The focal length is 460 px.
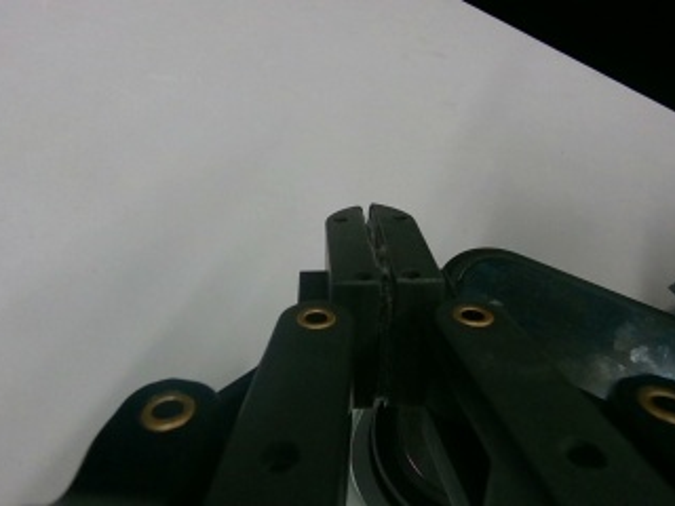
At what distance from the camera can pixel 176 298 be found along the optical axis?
0.189 metres

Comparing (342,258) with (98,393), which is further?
(98,393)

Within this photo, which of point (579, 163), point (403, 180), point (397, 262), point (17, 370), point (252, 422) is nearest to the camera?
point (252, 422)

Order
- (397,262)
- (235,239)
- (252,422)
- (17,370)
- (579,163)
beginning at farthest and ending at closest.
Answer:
1. (579,163)
2. (235,239)
3. (17,370)
4. (397,262)
5. (252,422)

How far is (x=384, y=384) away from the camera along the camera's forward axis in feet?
0.290

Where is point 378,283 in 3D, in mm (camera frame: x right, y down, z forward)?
(7, 6, 84)

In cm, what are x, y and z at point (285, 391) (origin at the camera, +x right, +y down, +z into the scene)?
(-0.7, 1.8, 6.0)

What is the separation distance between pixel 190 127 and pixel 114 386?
0.458ft

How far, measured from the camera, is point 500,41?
39.8 cm

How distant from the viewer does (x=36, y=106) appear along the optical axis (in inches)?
8.76

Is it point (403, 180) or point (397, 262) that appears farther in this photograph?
point (403, 180)

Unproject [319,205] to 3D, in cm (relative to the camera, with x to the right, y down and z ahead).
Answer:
(-0.9, -2.5, 23.8)

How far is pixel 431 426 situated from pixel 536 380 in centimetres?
2.5

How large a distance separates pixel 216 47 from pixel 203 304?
0.180 meters

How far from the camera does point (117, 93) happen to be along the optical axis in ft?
0.794

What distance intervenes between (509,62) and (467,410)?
1.264 ft

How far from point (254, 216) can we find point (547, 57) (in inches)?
12.88

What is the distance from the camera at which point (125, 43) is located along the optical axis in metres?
0.266

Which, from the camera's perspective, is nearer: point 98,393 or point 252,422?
point 252,422

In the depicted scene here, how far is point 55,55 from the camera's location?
0.245 m

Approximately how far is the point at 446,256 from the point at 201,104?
0.159 m

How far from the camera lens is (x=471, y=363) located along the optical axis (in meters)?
0.065

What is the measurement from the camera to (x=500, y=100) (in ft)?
1.127
